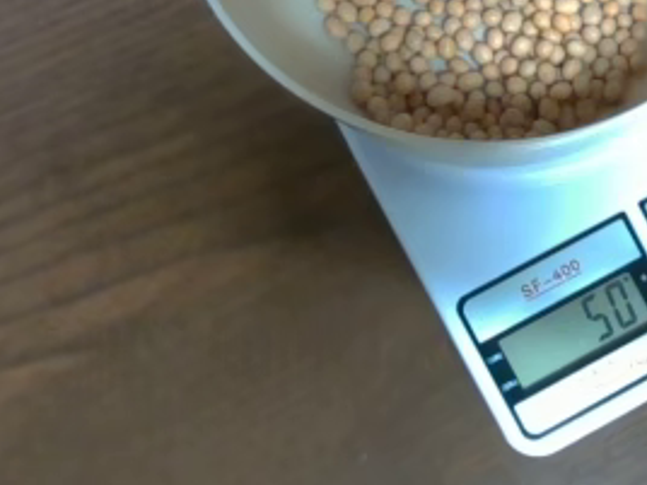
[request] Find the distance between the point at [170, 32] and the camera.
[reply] 337 millimetres
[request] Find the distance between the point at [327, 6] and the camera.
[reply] 270 millimetres
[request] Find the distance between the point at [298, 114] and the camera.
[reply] 317 millimetres
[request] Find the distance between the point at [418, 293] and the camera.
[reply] 290 millimetres
